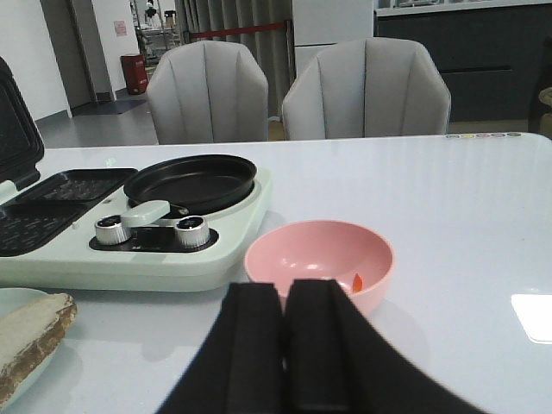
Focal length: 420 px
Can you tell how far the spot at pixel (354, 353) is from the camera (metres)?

0.079 m

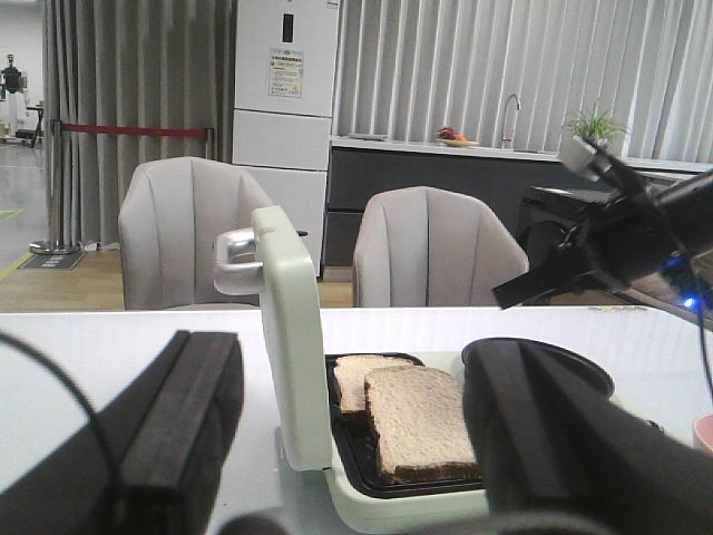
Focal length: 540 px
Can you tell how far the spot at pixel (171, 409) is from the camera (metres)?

0.086 m

